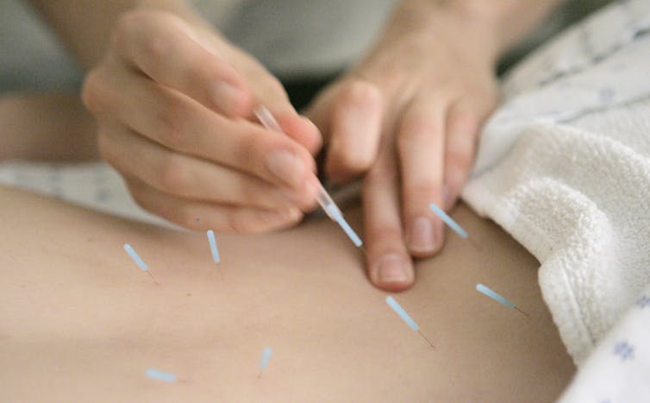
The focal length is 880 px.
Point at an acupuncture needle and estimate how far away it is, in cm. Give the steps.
Pixel: (322, 192)
Endpoints: (257, 106), (362, 248)
Size in the image = √((362 − 257)² + (248 − 106)²) = 177 px
Physical size ≈ 6.2 cm
Depth = focal length × physical size / size in the image = 880 × 6.2 / 177 = 30.8 cm
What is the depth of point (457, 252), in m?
0.323
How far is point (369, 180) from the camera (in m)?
0.348
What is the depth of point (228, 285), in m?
0.310
